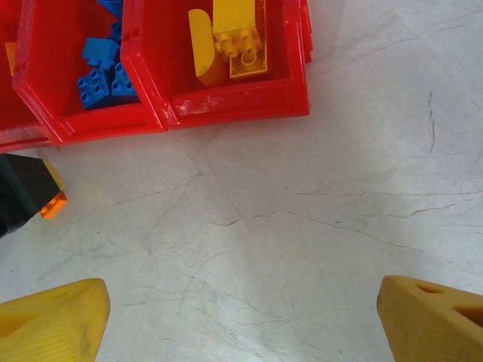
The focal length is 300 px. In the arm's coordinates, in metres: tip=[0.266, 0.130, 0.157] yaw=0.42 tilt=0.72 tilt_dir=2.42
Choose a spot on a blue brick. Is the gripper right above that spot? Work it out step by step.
Blue brick: pixel (94, 86)
Spot straight below the gripper: (307, 259)
Gap right in the image ≈ -0.177 m
Gap up in the image ≈ 0.156 m
Image right, in the arm's axes = (cos(yaw), sin(yaw)) = (cos(0.42), sin(0.42)) = (0.913, 0.408)
Image up, in the arm's axes = (-sin(yaw), cos(yaw)) = (-0.408, 0.913)
Move = gap right × image right + gap up × image up = -0.177 × (0.913, 0.408) + 0.156 × (-0.408, 0.913) = (-0.225, 0.070) m
New position = tip + move = (0.266, 0.130) + (-0.225, 0.070) = (0.041, 0.200) m
Distance to move = √((-0.225)² + 0.070²) = 0.236 m
Lined up (within 0.02 m)? 0.236 ≥ 0.02, so no
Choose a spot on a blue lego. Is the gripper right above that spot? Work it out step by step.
Blue lego: pixel (101, 52)
Spot straight below the gripper: (307, 259)
Gap right in the image ≈ -0.165 m
Gap up in the image ≈ 0.183 m
Image right, in the arm's axes = (cos(yaw), sin(yaw)) = (cos(0.42), sin(0.42)) = (0.913, 0.408)
Image up, in the arm's axes = (-sin(yaw), cos(yaw)) = (-0.408, 0.913)
Move = gap right × image right + gap up × image up = -0.165 × (0.913, 0.408) + 0.183 × (-0.408, 0.913) = (-0.225, 0.100) m
New position = tip + move = (0.266, 0.130) + (-0.225, 0.100) = (0.041, 0.230) m
Distance to move = √((-0.225)² + 0.100²) = 0.246 m
Lined up (within 0.02 m)? 0.246 ≥ 0.02, so no
